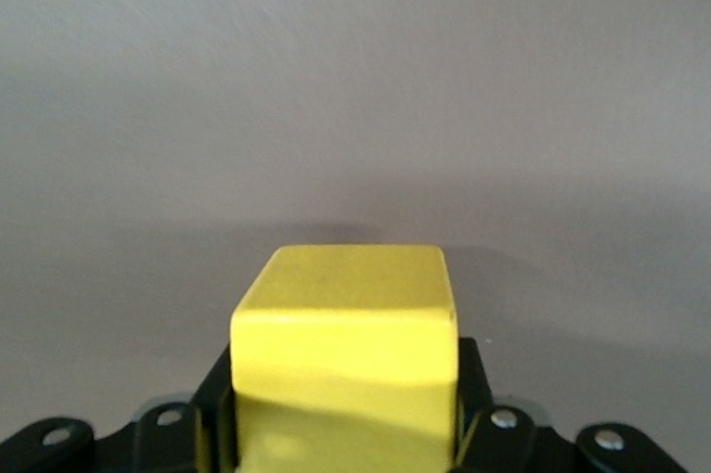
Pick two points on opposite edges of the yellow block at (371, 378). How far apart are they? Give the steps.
Physical size ≈ 5.0 cm
Endpoints: (231, 378), (457, 378)
Size in pixels = 457 - 231 = 226 px
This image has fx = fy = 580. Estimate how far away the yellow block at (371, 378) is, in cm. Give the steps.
Depth = focal length × physical size / size in pixels = 580 × 5.0 / 226 = 12.8 cm
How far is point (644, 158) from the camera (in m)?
0.20
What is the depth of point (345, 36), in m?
0.20
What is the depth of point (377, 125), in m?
0.20
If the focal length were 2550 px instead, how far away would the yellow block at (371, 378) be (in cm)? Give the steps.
Depth = focal length × physical size / size in pixels = 2550 × 5.0 / 226 = 56.4 cm
